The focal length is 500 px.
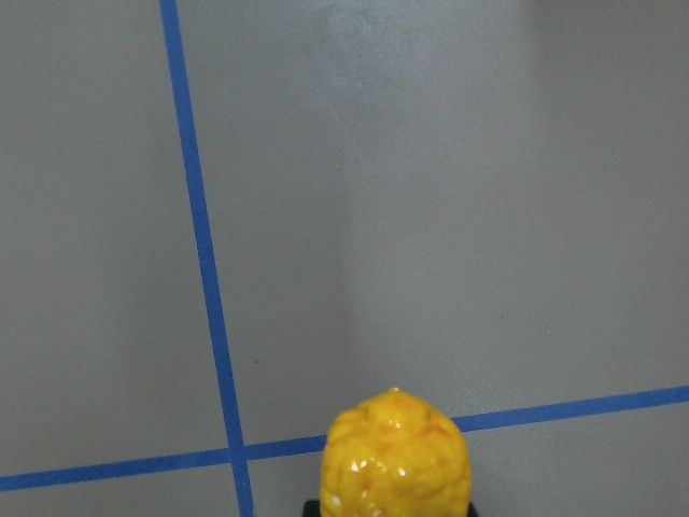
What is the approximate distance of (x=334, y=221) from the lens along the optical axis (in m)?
0.31

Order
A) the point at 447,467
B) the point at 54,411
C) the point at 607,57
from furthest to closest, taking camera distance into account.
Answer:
the point at 54,411 → the point at 607,57 → the point at 447,467

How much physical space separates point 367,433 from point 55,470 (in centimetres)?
26.3

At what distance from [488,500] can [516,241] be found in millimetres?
166

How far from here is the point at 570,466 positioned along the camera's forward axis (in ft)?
1.03

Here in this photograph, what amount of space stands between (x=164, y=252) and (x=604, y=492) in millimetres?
318

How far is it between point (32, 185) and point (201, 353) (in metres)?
0.15

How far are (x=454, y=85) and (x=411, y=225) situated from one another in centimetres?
8.9

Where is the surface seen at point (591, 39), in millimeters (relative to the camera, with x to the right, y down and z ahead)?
(148, -131, 298)

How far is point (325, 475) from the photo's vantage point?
0.557ft

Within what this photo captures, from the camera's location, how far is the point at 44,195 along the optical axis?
315 millimetres

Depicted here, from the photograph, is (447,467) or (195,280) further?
(195,280)

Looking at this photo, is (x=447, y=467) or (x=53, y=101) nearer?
(x=447, y=467)

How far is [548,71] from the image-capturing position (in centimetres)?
30.0

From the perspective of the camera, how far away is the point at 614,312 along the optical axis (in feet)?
1.01

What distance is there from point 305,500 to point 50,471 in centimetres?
16.9

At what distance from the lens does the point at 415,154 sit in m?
0.31

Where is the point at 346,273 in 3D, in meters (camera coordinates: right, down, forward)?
(0.001, 0.010, 0.311)

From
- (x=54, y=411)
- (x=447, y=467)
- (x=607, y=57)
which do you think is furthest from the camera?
(x=54, y=411)

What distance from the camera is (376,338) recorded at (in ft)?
1.03

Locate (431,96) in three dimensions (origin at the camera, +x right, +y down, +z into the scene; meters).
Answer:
(0.053, -0.098, 0.303)

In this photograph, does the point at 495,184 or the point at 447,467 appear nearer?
the point at 447,467

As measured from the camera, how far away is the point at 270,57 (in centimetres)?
30.5
